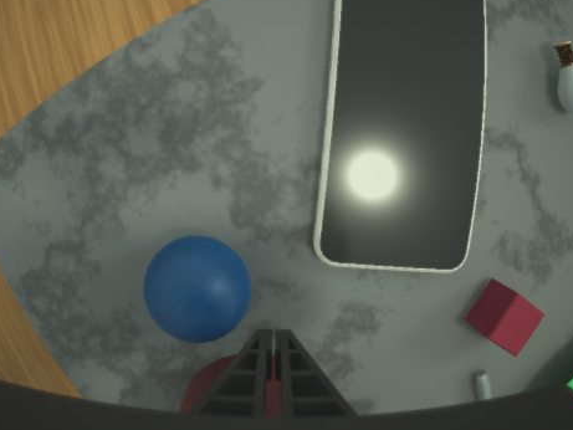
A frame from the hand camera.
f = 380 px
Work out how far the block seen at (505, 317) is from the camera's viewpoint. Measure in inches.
It's roughly 6.0 in from the lens.

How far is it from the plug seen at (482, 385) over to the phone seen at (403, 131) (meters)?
About 0.143 m, straight-line.

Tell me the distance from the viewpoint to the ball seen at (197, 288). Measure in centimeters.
I'd estimate 12.5 cm.

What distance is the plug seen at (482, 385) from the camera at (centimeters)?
17.6 cm or so.

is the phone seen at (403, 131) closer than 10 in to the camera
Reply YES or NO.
YES

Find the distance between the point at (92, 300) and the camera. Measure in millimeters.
About 166 mm.

